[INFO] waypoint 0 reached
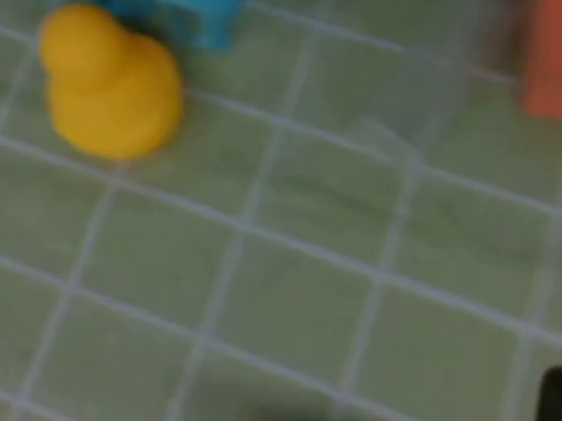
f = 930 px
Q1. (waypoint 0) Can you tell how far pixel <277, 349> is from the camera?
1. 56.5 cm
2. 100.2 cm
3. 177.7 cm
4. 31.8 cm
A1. 4.

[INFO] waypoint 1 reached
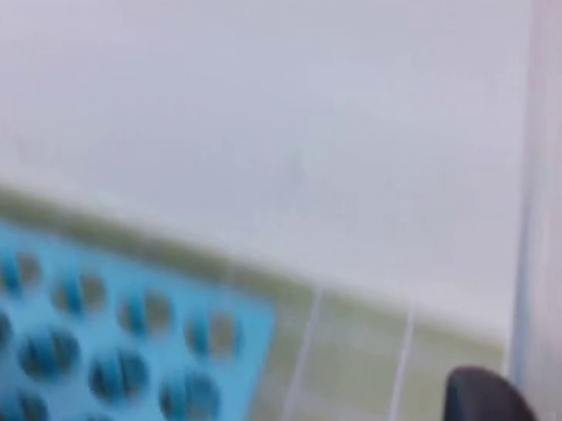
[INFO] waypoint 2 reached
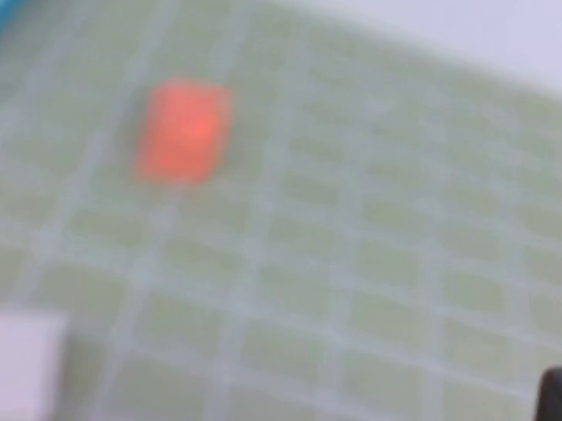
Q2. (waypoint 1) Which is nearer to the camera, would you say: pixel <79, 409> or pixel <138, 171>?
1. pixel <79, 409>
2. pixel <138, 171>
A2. 1.

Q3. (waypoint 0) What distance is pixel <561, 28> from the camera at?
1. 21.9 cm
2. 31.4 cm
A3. 2.

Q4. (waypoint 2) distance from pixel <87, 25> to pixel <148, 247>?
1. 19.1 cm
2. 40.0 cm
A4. 1.

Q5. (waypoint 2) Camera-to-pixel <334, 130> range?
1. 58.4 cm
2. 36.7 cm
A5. 1.

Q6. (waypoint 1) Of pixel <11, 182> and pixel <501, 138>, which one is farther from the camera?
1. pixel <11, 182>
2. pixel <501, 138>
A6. 1.

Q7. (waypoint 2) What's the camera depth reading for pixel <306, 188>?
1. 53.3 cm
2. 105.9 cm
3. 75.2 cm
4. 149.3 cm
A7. 1.

